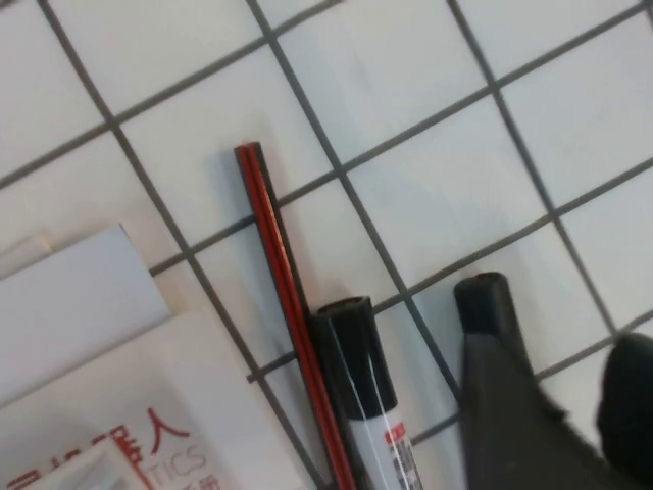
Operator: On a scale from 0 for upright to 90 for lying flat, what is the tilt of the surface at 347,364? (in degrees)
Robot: 71
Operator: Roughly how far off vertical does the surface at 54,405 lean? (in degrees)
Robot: 69
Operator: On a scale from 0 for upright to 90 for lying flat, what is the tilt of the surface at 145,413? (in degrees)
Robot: 80
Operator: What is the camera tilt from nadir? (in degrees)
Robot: 6
